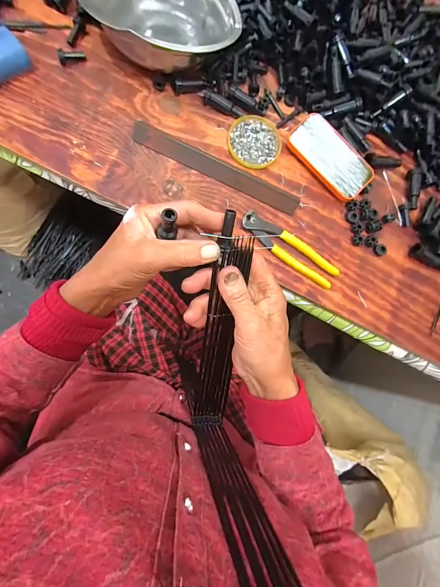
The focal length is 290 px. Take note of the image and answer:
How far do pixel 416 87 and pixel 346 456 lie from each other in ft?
2.107

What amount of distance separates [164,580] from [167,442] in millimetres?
118

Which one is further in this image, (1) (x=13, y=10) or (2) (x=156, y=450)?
(1) (x=13, y=10)

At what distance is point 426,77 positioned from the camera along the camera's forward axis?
47.8 centimetres

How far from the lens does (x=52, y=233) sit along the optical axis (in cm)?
102.0

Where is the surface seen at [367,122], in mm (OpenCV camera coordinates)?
(248, -287, 481)

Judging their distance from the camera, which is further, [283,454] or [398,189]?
[398,189]

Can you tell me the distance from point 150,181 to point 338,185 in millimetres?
295

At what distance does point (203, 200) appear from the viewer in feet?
1.431

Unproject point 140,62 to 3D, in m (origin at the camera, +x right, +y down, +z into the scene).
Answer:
(-0.119, -0.344, 0.427)

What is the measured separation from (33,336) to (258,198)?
351 millimetres

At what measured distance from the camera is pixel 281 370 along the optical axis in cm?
26.5

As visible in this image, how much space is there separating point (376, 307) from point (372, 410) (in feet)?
1.845

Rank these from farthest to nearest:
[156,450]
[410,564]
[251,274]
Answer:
[410,564]
[251,274]
[156,450]

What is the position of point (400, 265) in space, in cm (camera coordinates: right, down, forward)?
(29.8, -4.6, 47.4)

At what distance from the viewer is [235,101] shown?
17.70 inches

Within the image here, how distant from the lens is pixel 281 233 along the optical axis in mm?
437

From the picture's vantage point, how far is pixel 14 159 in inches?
16.98

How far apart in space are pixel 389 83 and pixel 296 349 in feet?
2.924

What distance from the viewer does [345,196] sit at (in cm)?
46.1

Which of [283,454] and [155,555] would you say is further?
[283,454]

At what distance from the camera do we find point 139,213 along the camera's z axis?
10.19 inches

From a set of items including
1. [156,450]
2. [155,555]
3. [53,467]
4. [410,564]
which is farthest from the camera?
[410,564]
